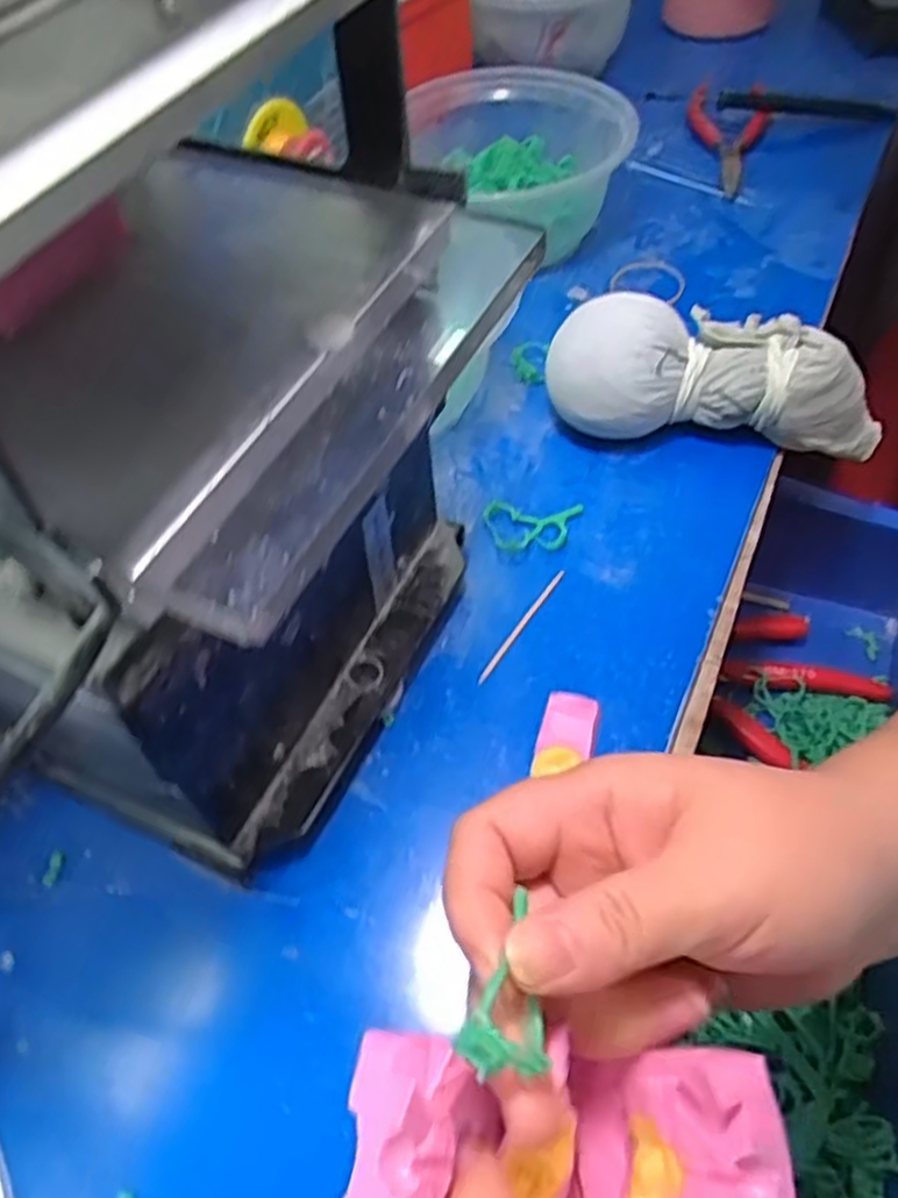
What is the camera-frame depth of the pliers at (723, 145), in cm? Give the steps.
Edges: (766, 111), (726, 198)
Actual size parallel to the image plane ≈ 5.8 cm
Size in the image = √((766 - 726)² + (198 - 111)²) = 96 px
Focal length ≈ 850 px
Depth = focal length · actual size / size in the image = 850 · 5.8 / 96 = 51.4 cm
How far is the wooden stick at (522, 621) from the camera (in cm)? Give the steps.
Edges: (563, 570), (478, 684)
Actual size parallel to the image plane ≈ 5.4 cm
Size in the image = √((563 - 478)² + (684 - 570)²) = 142 px
Depth = focal length · actual size / size in the image = 850 · 5.4 / 142 = 32.3 cm
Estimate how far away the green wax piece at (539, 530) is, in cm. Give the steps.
Edges: (484, 511), (581, 515)
Actual size parallel to the image plane ≈ 4.0 cm
Size in the image = √((581 - 484)² + (515 - 511)²) = 97 px
Depth = focal length · actual size / size in the image = 850 · 4.0 / 97 = 35.1 cm
